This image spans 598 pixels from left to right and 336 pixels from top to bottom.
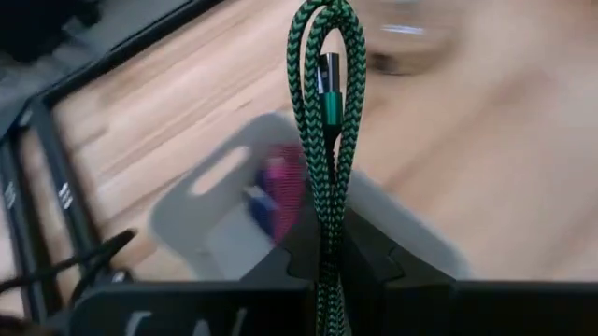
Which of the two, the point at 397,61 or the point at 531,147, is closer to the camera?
the point at 531,147

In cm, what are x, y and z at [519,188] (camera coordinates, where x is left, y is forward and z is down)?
(-20.2, 27.7, 1.6)

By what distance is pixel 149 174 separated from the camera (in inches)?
13.87

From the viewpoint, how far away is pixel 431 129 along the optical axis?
317 mm

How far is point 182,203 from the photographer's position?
0.887 feet

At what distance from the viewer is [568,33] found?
1.110 ft

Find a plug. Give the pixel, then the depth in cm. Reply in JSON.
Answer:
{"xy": [328, 79], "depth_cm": 8.8}

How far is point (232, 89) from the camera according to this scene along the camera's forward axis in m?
0.386

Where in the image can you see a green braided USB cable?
(326,121)

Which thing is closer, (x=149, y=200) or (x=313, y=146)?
(x=313, y=146)

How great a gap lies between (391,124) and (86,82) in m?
0.431

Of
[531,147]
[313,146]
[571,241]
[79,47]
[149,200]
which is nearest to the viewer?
[313,146]

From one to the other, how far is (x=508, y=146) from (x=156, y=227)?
1.104 ft

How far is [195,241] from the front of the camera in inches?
11.57

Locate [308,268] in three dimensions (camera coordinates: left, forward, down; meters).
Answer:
(-0.002, 0.064, 0.021)

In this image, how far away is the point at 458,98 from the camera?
32.7cm

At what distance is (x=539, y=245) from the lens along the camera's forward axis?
0.255m

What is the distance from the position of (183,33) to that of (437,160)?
0.396 m

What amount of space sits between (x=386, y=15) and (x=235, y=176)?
0.251 m
